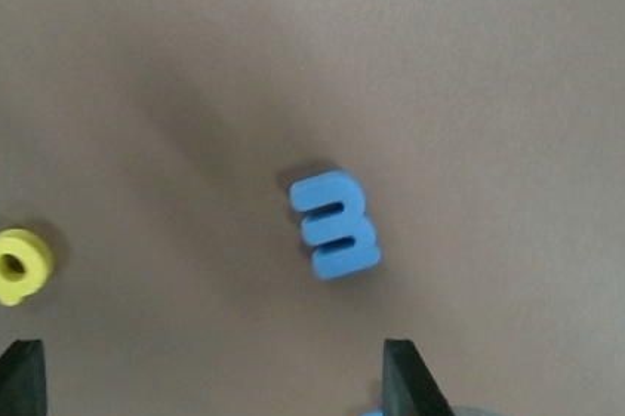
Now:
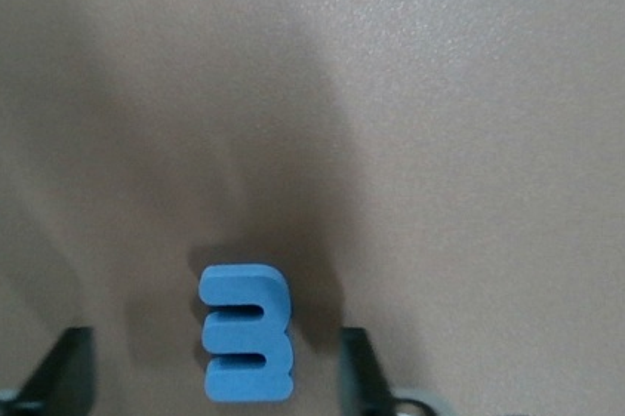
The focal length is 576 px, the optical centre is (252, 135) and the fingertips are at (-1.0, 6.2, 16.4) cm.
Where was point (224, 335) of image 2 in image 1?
[319, 230]
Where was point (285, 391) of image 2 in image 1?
[375, 258]
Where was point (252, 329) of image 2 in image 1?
[339, 220]
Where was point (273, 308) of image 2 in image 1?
[350, 201]
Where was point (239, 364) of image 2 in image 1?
[336, 248]
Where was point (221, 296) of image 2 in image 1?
[309, 203]
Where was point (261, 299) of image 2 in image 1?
[340, 197]
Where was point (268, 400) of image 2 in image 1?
[364, 267]
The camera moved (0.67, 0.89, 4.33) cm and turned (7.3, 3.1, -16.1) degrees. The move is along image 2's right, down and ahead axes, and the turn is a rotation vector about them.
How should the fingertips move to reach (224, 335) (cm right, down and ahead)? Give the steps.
Match in image 1: (319, 230)
Lens distortion: small
Corrected for the turn = (319, 230) rotated by (-7.3, -3.1, 16.1) degrees = (249, 317)
Shift in x = 249 − 224 = 25 px
Pixels from centre = 249 − 252 = -3 px
Depth = (focal length × move right − pixels from centre × move ahead) ÷ shift = (576 × 0.67 − (-3) × 4.33) ÷ 25 = (385.92 − (-12.99)) ÷ 25 = 398.91 ÷ 25 = 16.0 cm
Right of the camera = (x − centre x) × depth ÷ focal length = (224 − 252) × 16.0 ÷ 576 = -0.8 cm
Down from the camera = (y − centre y) × depth ÷ focal length = (335 − 135) × 16.0 ÷ 576 = 5.6 cm
From the fingertips = (right, down, depth) − fingertips = (-0.8, 5.6, 16.0) − (-1.0, 6.2, 16.4) = (0.2, -0.6, -0.4) cm
Between the fingers? yes
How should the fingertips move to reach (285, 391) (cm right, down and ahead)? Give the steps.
Match in image 1: (375, 258)
Lens distortion: small
Corrected for the turn = (375, 258) rotated by (-7.3, -3.1, 16.1) degrees = (297, 361)
Shift in y = 361 − 391 = -30 px
Pixels from centre = 361 − 135 = 226 px
Depth = (focal length × move down − pixels from centre × move ahead) ÷ shift = (576 × 0.89 − 226 × 4.33) ÷ (-30) = (512.64 − 978.58) ÷ (-30) = -465.94 ÷ (-30) = 15.5 cm
Right of the camera = (x − centre x) × depth ÷ focal length = (285 − 252) × 15.5 ÷ 576 = 0.9 cm
Down from the camera = (y − centre y) × depth ÷ focal length = (391 − 135) × 15.5 ÷ 576 = 6.9 cm
From the fingertips = (right, down, depth) − fingertips = (0.9, 6.9, 15.5) − (-1.0, 6.2, 16.4) = (1.9, 0.7, -0.9) cm
Between the fingers? yes
